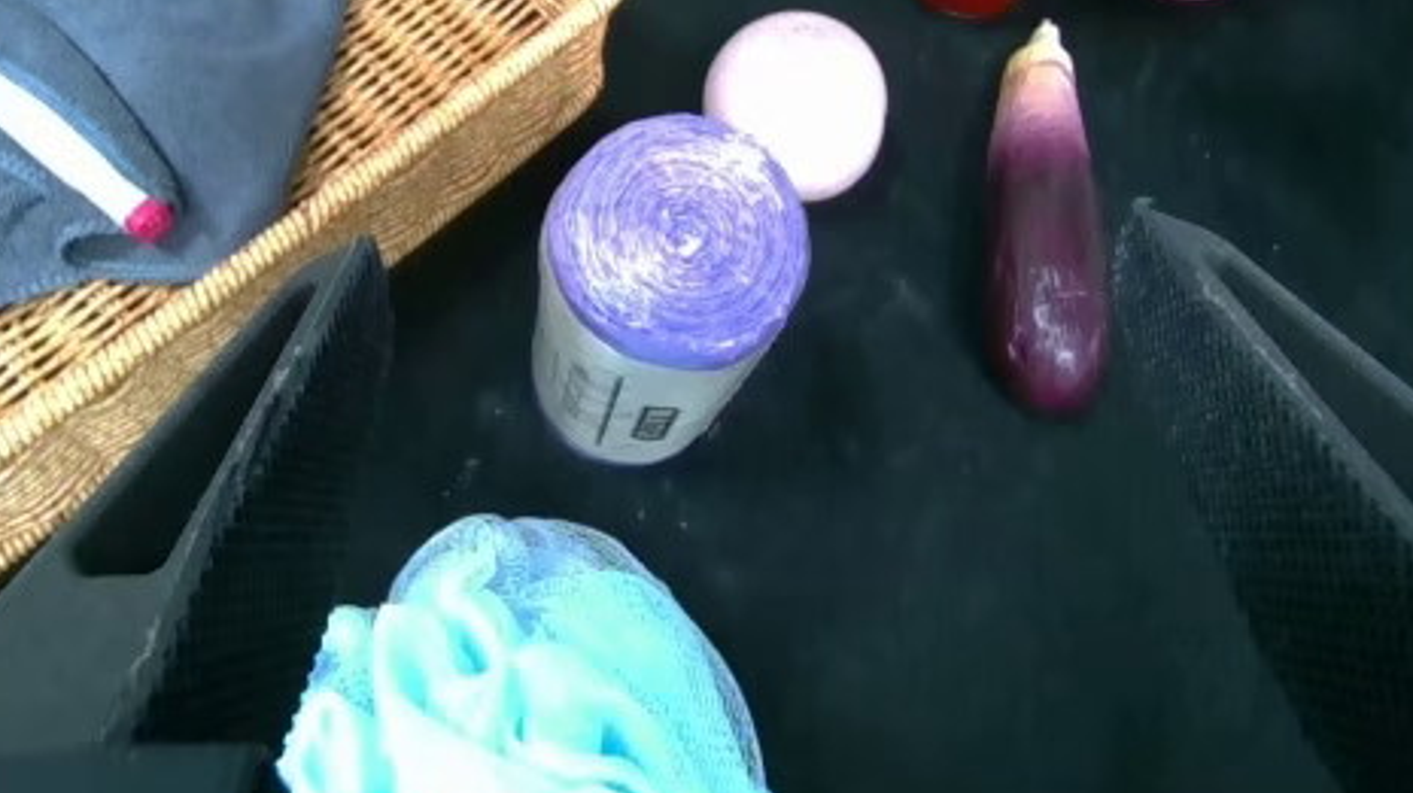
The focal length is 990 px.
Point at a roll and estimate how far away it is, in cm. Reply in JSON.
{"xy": [673, 229], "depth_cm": 22.9}
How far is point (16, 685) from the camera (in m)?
0.07
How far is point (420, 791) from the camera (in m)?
0.20
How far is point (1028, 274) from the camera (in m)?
0.34
